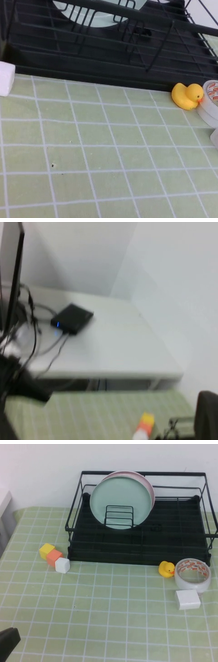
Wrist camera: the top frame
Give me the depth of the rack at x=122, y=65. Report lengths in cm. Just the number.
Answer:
57.0
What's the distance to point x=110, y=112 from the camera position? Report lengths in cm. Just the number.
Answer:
52.5
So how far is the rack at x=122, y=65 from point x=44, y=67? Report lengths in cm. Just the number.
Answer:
12.5
